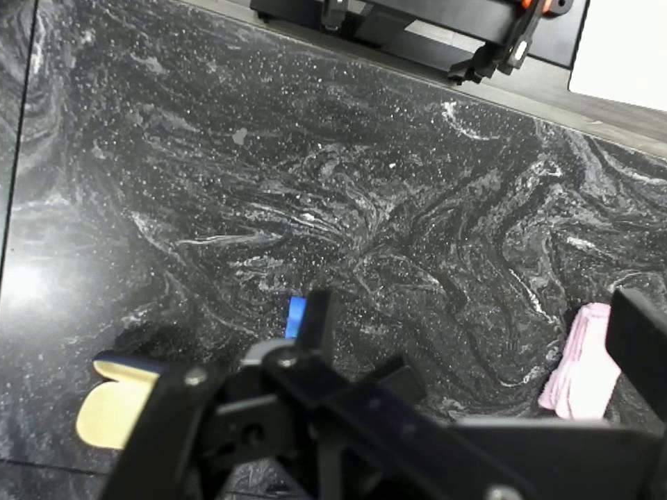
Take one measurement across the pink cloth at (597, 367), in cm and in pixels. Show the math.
True size ~ 6.8 cm
Endpoints: (563, 352), (617, 376)
Size in pixels = sqrt((617 - 563)**2 + (376 - 352)**2) = 59 px
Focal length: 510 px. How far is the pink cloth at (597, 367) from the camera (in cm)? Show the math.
Distance = focal length * true size / size in pixels = 510 * 6.8 / 59 = 58.8 cm
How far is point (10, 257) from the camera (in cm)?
49.3
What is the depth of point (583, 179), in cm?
55.3
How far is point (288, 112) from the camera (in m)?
0.494
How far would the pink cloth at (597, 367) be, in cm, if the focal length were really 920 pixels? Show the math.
Distance = focal length * true size / size in pixels = 920 * 6.8 / 59 = 106.0 cm
